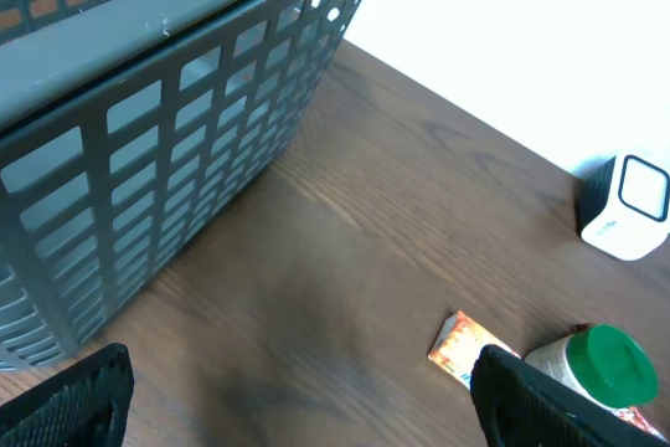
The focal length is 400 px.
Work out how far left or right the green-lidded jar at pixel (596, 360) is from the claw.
Something like 0.244 meters right.
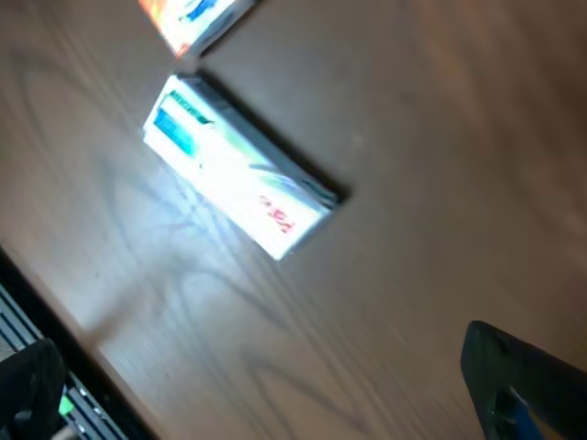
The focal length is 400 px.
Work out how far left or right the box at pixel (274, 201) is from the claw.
Something like 0.013 meters right.
